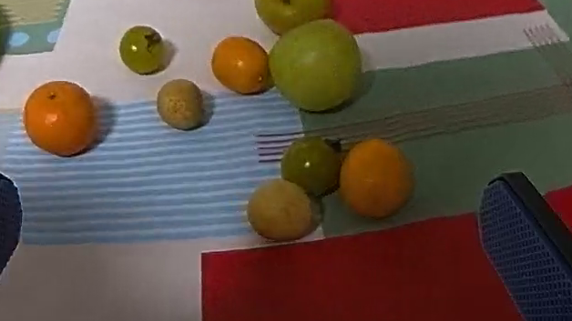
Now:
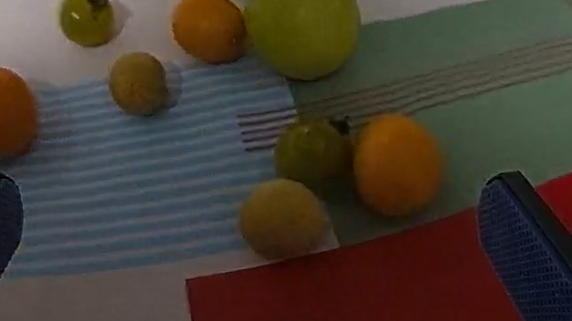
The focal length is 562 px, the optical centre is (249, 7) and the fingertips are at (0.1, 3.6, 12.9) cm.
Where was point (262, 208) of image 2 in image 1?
[264, 202]
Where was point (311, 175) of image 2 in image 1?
[308, 181]
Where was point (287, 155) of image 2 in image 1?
[289, 165]
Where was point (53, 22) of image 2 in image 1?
[114, 52]
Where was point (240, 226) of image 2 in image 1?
[248, 216]
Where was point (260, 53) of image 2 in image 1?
[280, 88]
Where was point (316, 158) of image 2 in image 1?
[312, 169]
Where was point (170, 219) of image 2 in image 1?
[195, 208]
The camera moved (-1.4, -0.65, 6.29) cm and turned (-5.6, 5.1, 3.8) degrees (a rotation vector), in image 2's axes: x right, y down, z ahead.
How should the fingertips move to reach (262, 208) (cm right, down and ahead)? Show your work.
In image 1: (264, 202)
Lens distortion: small
Without the rotation = (264, 202) rotated by (5.6, -5.1, -3.8) degrees = (225, 143)
Disparity in y = 143 − 208 = -65 px
Pixels from centre = 143 − 7 = 136 px
Depth = (focal length × move down − pixels from centre × move ahead) / disparity = (562 × (-0.65) − 136 × 6.29) / (-65) = (-365.3 − 855.44) / (-65) = -1220.74 / (-65) = 18.8 cm
Right of the camera ≈ 0.4 cm
Down from the camera ≈ 7.0 cm
Offset = (right, down, depth) − fingertips = (0.4, 7.0, 18.8) − (0.1, 3.6, 12.9) = (0.3, 3.4, 5.9) cm
Between the fingers? no
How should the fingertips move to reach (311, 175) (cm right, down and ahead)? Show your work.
In image 1: (308, 181)
Lens distortion: small
Without the rotation = (308, 181) rotated by (5.6, -5.1, -3.8) degrees = (266, 119)
Disparity in y = 119 − 175 = -56 px
Pixels from centre = 119 − 7 = 112 px
Depth = (focal length × move down − pixels from centre × move ahead) / disparity = (562 × (-0.65) − 112 × 6.29) / (-56) = (-365.3 − 704.48) / (-56) = -1069.78 / (-56) = 19.1 cm
Right of the camera ≈ 2.2 cm
Down from the camera ≈ 5.9 cm
Offset = (right, down, depth) − fingertips = (2.2, 5.9, 19.1) − (0.1, 3.6, 12.9) = (2.1, 2.3, 6.2) cm
Between the fingers? no
